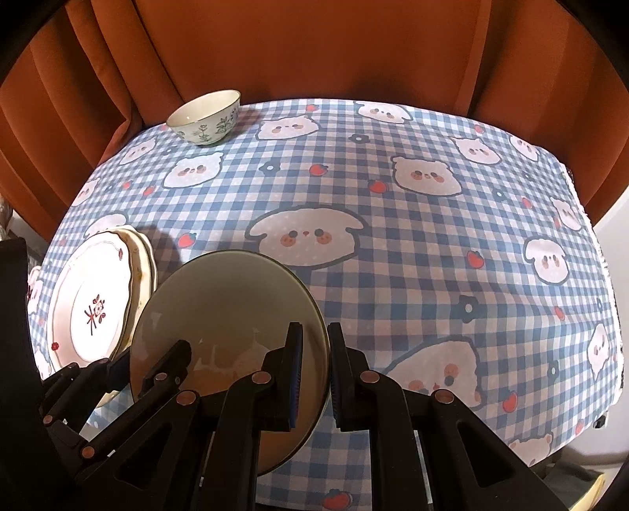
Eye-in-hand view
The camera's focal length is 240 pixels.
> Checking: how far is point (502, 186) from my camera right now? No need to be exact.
0.28 m from the camera.
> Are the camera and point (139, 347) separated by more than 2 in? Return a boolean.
true
